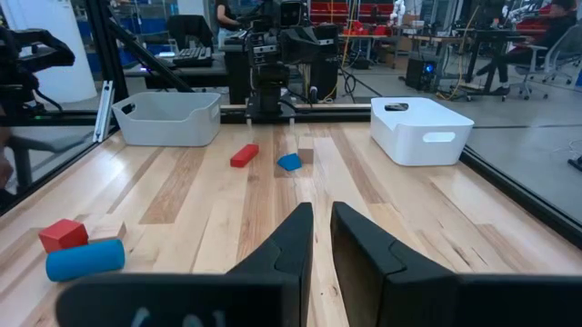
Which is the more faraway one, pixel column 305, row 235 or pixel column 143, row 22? pixel column 143, row 22
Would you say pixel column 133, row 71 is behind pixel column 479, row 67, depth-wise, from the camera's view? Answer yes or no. no
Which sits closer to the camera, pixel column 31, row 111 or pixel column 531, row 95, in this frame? pixel column 31, row 111
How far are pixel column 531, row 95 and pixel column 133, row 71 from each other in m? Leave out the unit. 4.78
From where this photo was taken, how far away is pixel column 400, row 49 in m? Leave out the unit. 3.88
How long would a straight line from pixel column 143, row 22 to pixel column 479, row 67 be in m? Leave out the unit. 4.47
